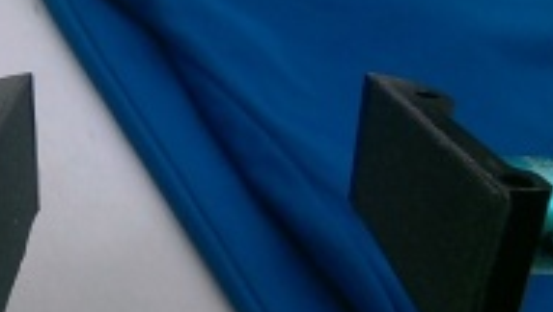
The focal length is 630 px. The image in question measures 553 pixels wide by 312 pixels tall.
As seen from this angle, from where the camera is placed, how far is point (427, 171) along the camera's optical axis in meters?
0.10

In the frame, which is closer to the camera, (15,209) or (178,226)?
(15,209)

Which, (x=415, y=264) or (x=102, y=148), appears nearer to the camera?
(x=415, y=264)

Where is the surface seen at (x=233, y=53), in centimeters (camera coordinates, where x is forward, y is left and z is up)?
(18.8, 1.3, 3.1)

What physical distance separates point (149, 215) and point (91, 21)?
0.219ft

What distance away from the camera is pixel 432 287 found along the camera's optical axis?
9.4 cm

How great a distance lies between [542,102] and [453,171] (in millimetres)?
162

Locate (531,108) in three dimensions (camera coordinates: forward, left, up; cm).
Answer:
(23.2, -8.3, 1.7)

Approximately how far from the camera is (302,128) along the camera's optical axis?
0.18 metres

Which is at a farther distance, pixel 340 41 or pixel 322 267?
pixel 340 41

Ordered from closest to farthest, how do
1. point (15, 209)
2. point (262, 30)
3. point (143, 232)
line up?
point (15, 209)
point (143, 232)
point (262, 30)

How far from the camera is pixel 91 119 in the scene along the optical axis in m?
0.17

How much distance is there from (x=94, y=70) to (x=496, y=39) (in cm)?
15.1

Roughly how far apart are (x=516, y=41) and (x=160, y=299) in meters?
0.17

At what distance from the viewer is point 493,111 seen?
0.23 meters

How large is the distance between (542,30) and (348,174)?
12.7 cm

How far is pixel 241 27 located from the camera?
0.20m

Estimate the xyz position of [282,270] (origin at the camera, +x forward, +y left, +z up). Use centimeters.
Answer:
(16.4, -0.1, -2.9)

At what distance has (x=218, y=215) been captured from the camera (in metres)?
0.17

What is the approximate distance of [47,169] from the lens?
15.4 cm

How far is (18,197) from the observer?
9.3 cm

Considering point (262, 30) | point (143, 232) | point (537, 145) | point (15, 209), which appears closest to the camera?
point (15, 209)

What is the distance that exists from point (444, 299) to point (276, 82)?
108mm
